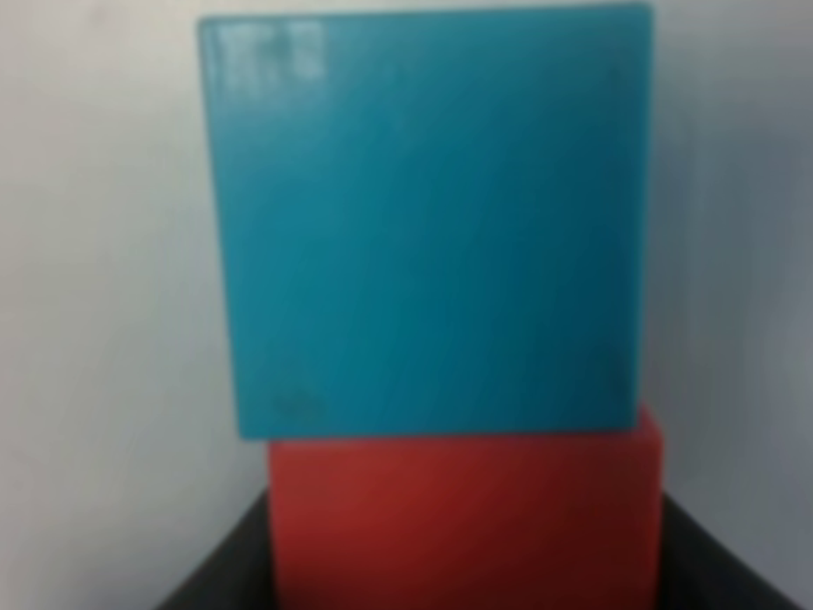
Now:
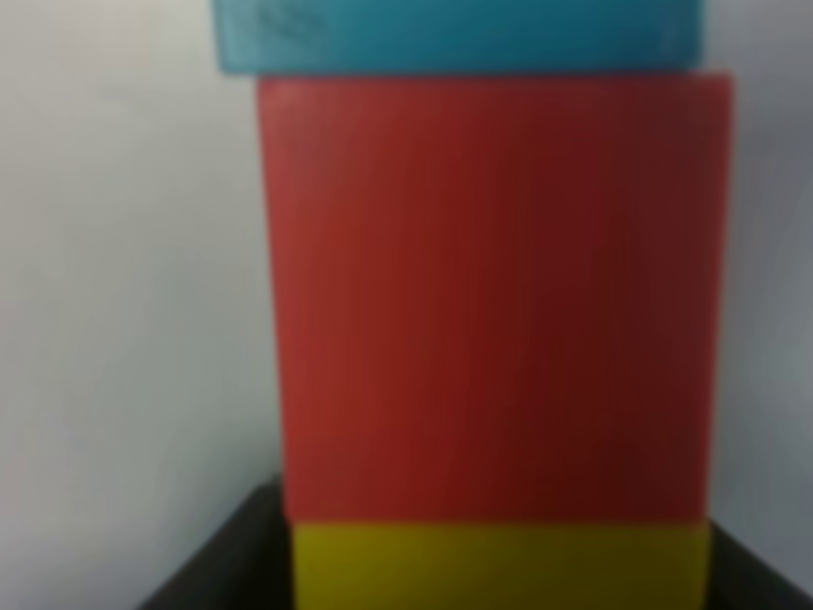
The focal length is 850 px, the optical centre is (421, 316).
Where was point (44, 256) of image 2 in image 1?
[79, 475]
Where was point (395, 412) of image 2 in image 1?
out of view
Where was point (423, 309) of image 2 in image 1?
[402, 577]
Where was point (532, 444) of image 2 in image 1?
out of view
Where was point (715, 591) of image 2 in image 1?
on the gripper
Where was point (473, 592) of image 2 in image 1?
out of view
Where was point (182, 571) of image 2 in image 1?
on the gripper
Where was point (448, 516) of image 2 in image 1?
out of view
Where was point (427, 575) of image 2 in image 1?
out of view
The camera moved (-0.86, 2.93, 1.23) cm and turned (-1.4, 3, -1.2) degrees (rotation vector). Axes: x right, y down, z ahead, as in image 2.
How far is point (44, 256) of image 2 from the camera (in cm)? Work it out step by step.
Match in image 1: (79, 475)
Lens distortion: small
Corrected for the turn = (79, 475) rotated by (1.4, -3, 1.2) degrees = (25, 449)
Shift in y = 449 - 256 = 193 px
Pixels from centre = 449 - 316 = 133 px
Depth = (focal length × move down - pixels from centre × move ahead) / shift = (850 × 2.93 - 133 × 1.23) / 193 = (2490.5 - 163.59) / 193 = 2326.91 / 193 = 12.1 cm
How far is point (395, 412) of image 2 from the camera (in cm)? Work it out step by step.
Match in image 1: out of view, so can't triangulate
Depth by eye ≈ 9.3 cm
